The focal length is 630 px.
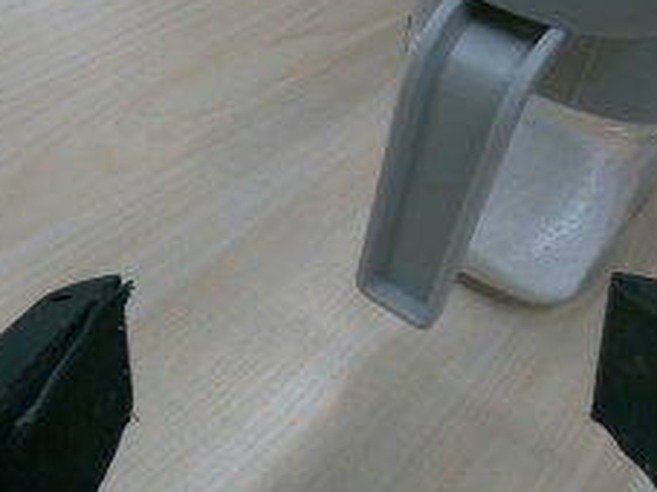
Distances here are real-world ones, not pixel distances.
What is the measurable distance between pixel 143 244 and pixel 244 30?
129mm

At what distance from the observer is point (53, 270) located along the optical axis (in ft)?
0.60

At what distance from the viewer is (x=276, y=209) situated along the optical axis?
0.678 ft

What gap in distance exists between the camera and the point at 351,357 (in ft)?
0.56

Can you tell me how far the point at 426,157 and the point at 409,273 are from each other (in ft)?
0.10

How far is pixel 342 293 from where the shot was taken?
0.19 meters

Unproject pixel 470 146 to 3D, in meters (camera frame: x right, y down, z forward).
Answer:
(0.027, -0.019, 0.122)

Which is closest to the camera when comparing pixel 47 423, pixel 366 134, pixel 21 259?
pixel 47 423

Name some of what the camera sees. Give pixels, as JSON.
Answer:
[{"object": "jar", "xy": [554, 206]}]

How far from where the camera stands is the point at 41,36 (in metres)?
0.26

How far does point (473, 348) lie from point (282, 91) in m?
0.13

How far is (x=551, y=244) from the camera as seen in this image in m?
0.20

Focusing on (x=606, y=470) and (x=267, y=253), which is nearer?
(x=606, y=470)

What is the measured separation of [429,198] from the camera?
134mm

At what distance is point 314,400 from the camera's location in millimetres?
162

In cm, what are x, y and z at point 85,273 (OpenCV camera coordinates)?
(-7.2, 0.8, 18.4)

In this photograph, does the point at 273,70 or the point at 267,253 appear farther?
the point at 273,70

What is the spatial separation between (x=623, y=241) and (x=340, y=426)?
0.388 feet
